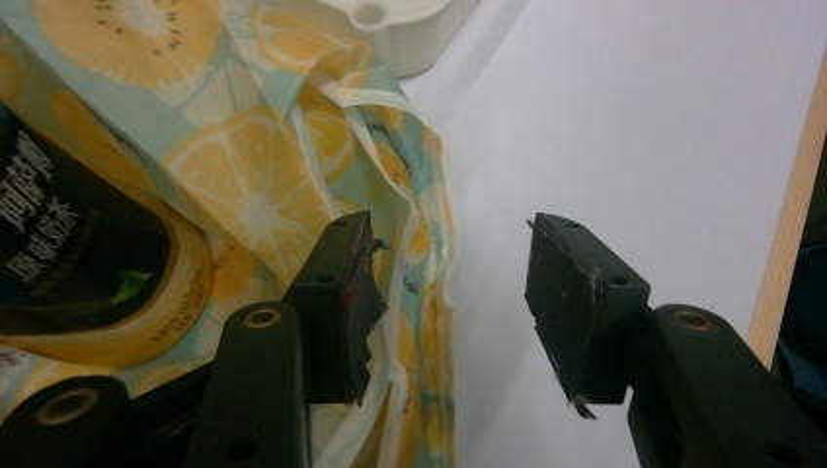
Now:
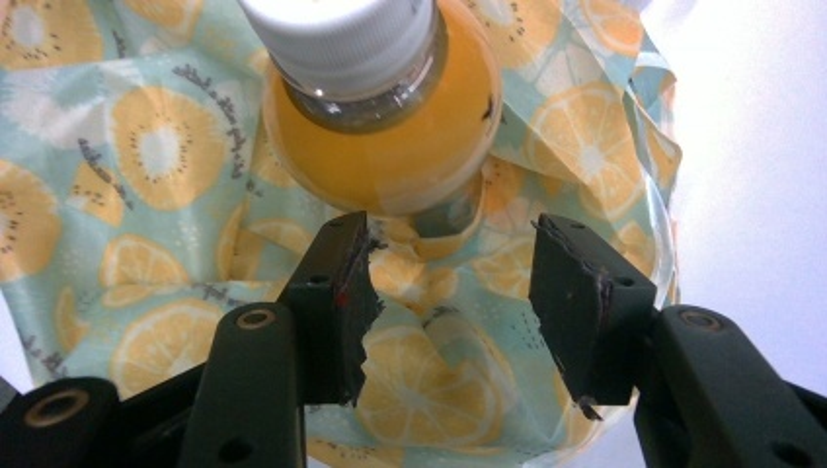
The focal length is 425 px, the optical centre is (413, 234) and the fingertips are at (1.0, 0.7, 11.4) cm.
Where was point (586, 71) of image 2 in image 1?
[246, 92]
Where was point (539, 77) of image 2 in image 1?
[190, 101]
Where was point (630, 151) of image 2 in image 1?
[312, 198]
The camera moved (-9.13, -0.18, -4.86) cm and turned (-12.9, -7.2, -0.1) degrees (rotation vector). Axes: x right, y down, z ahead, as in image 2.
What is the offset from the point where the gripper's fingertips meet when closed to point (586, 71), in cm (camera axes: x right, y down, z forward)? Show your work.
Match in image 1: (246, 92)
Lens distortion: small
Corrected for the turn = (246, 92) rotated by (12.9, 7.2, 0.1) degrees = (291, -16)
Parallax in x = 291 - 586 = -295 px
Pixels from centre = 291 - 413 = -122 px
Depth = (focal length * move right - pixels from centre * move ahead) / parallax = (425 * (-9.13) - (-122) * (-4.86)) / (-295) = (-3880.25 - 592.92) / (-295) = -4473.17 / (-295) = 15.2 cm
Right of the camera = (x - centre x) * depth / focal length = (586 - 413) * 15.2 / 425 = 6.2 cm
Down from the camera = (y - centre y) * depth / focal length = (71 - 234) * 15.2 / 425 = -5.8 cm
From the fingertips = (right, down, depth) - fingertips = (6.2, -5.8, 15.2) - (1.0, 0.7, 11.4) = (5.2, -6.5, 3.8) cm
Between the fingers? no
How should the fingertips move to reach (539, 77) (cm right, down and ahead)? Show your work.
Match in image 1: (190, 101)
Lens distortion: small
Corrected for the turn = (190, 101) rotated by (12.9, 7.2, 0.1) degrees = (236, -3)
Parallax in x = 236 - 539 = -303 px
Pixels from centre = 236 - 413 = -177 px
Depth = (focal length * move right - pixels from centre * move ahead) / parallax = (425 * (-9.13) - (-177) * (-4.86)) / (-303) = (-3880.25 - 860.22) / (-303) = -4740.47 / (-303) = 15.6 cm
Right of the camera = (x - centre x) * depth / focal length = (539 - 413) * 15.6 / 425 = 4.6 cm
Down from the camera = (y - centre y) * depth / focal length = (77 - 234) * 15.6 / 425 = -5.8 cm
From the fingertips = (right, down, depth) - fingertips = (4.6, -5.8, 15.6) - (1.0, 0.7, 11.4) = (3.6, -6.5, 4.2) cm
Between the fingers? no
